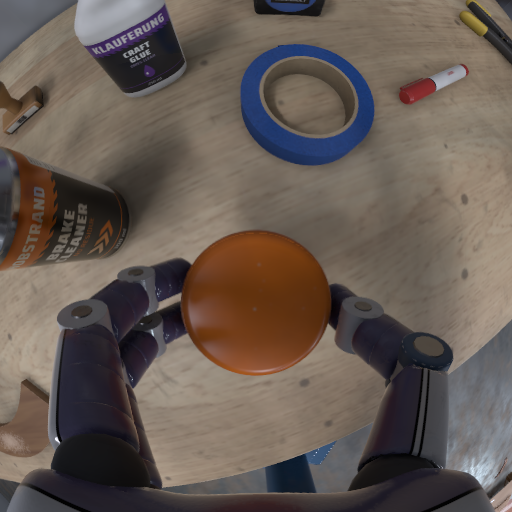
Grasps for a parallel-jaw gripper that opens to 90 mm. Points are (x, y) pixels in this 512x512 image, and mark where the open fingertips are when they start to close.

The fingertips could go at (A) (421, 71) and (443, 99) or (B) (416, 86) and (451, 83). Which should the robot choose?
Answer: A

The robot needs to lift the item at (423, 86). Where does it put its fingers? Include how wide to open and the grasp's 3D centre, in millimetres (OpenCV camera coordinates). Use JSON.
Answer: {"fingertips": [[425, 70], [445, 97]], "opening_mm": 38, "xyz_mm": [200, -192, 203]}

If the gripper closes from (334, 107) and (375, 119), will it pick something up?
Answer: Yes

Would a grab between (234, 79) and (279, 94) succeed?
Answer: Yes

